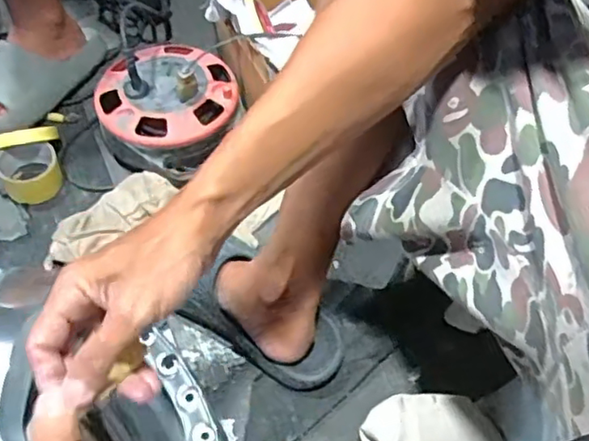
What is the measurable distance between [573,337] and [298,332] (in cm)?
36.8

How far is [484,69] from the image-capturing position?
428mm

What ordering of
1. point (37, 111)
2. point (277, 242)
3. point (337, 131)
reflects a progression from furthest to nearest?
1. point (37, 111)
2. point (277, 242)
3. point (337, 131)

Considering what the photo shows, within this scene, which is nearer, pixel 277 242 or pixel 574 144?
pixel 574 144

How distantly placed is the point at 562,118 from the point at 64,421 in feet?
1.064

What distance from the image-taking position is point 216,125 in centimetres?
84.3

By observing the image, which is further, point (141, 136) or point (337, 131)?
point (141, 136)

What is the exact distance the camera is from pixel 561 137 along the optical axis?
1.176ft

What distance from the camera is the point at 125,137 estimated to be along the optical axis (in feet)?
2.737

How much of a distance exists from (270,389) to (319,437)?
7.6cm

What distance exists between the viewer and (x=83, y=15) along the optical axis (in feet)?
3.657

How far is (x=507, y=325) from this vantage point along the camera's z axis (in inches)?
15.54

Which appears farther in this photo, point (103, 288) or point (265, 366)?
point (265, 366)

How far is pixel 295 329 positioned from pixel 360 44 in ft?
1.195

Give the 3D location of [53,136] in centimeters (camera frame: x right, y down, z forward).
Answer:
(-36.8, -12.8, 90.5)

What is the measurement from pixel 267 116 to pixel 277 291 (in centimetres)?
28.7

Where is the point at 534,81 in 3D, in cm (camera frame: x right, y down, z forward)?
(14.6, -8.6, 38.1)

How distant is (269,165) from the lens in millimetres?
387

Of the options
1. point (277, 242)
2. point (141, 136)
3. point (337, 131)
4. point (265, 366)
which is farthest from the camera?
point (141, 136)

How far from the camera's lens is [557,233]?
350mm

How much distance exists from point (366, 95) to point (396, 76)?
23 mm

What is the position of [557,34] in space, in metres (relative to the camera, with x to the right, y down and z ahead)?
(0.164, -0.116, 0.389)

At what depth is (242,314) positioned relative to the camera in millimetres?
651
